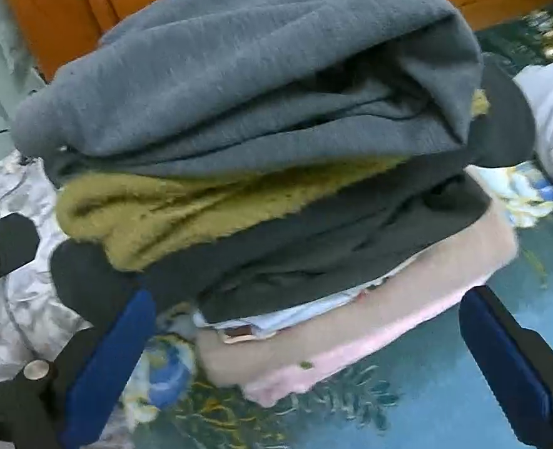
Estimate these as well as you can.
Question: Could you estimate how much farther the surface at column 304, row 443 is from the camera than the olive fuzzy garment at pixel column 181, row 207, in centimetres? Answer in JSON.
Answer: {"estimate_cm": 12.5}

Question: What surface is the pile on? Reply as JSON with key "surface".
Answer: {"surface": "teal floral fabric"}

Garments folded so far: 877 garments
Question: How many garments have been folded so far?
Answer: 877 garments

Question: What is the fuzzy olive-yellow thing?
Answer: A folded cloth or garment

Question: Between the surface at column 209, row 163 and the surface at column 270, row 430, which is further from where the shot was taken? Answer in JSON.
Answer: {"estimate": "surface at column 270, row 430"}

Question: In terms of distance to the camera, which is greater: the grey sweater at pixel column 256, row 64 or the dark garment at pixel column 343, row 245? Answer in JSON.
Answer: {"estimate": "dark garment"}

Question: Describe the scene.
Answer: A stack of folded clothes and cloths sits on a patterned fabric surface, with gripper fingers on either side. Something wooden and orange-brown is visible behind the stack.

